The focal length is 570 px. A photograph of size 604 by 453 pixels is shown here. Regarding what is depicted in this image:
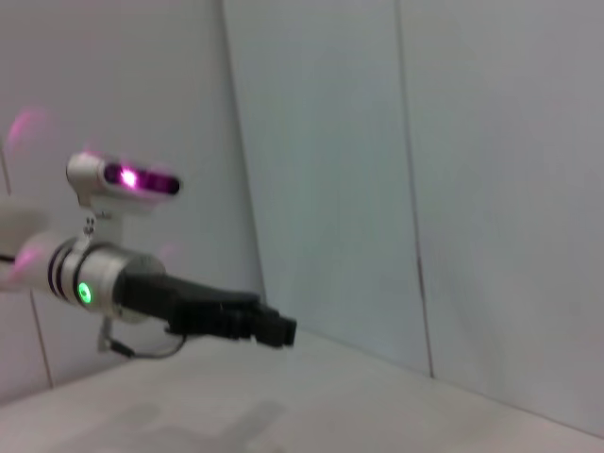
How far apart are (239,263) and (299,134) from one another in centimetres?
30.6

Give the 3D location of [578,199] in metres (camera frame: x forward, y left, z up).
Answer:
(0.486, -0.228, 0.024)

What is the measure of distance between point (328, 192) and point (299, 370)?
0.247m

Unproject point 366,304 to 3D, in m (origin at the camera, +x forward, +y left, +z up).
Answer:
(0.775, -0.079, -0.103)

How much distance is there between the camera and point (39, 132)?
31.97 inches

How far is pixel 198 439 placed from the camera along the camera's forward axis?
0.646 meters

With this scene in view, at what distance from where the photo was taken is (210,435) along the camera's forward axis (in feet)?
2.138

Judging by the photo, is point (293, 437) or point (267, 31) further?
point (267, 31)

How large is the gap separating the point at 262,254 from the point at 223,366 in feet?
0.745

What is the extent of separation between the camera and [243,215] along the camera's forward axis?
1.002 meters

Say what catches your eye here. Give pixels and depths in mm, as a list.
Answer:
- tiled wall (471, 169): 572 mm

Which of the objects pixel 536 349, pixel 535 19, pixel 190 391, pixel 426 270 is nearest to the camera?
pixel 535 19

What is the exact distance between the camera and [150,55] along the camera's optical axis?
87.2 centimetres

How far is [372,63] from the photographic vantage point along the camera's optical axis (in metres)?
0.653

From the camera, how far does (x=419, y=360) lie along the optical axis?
2.337ft

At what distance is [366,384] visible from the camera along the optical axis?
2.330 feet

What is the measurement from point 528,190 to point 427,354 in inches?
10.27

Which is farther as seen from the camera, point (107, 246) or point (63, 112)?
point (63, 112)
